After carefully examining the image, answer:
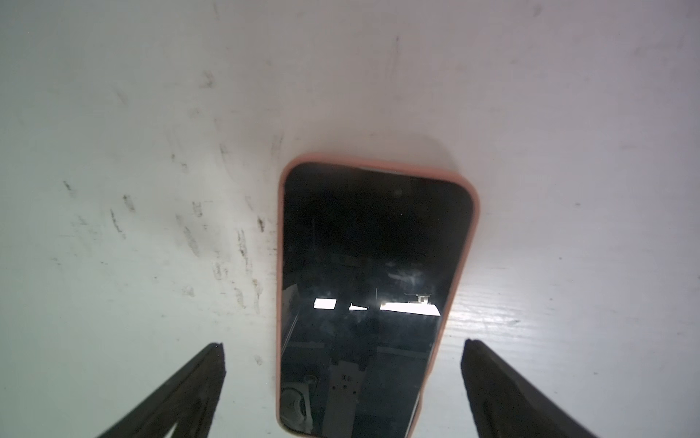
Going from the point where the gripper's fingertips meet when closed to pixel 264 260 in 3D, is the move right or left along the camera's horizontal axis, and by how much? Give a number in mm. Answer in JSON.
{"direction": "left", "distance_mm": 38}

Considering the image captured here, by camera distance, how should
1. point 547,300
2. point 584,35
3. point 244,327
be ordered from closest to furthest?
point 584,35 → point 547,300 → point 244,327

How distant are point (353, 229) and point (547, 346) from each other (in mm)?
105

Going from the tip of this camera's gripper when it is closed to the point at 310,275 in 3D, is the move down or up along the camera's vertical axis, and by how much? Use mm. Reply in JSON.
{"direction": "up", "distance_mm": 26}

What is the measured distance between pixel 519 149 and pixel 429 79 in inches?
1.60

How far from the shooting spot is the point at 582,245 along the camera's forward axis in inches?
3.84

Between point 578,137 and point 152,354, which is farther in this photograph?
point 152,354

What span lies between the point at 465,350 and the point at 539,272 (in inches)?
1.78

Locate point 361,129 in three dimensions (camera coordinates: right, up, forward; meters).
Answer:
(0.006, 0.031, 0.094)

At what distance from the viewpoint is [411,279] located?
0.10 metres

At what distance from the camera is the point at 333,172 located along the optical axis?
9.5cm

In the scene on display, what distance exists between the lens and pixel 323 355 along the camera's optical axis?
0.12 meters

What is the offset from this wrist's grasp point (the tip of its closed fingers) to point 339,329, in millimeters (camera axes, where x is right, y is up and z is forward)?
(-2, 0, 23)

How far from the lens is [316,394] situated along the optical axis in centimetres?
13.2

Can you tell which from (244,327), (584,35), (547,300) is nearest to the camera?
(584,35)

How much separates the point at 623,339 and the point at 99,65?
0.24 meters

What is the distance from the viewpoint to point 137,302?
13.6 centimetres

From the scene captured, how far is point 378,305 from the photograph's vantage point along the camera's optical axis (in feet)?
0.36

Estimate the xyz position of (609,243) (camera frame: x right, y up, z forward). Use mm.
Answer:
(104, -10, 96)

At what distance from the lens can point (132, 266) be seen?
12.8cm

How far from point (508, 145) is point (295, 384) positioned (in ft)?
0.47

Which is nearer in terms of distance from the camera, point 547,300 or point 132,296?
point 547,300

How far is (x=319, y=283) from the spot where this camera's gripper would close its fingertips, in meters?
0.03

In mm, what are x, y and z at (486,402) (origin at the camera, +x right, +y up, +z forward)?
(47, -58, 82)

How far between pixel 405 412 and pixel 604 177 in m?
0.13

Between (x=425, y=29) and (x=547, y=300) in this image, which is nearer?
(x=425, y=29)

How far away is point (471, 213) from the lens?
94mm
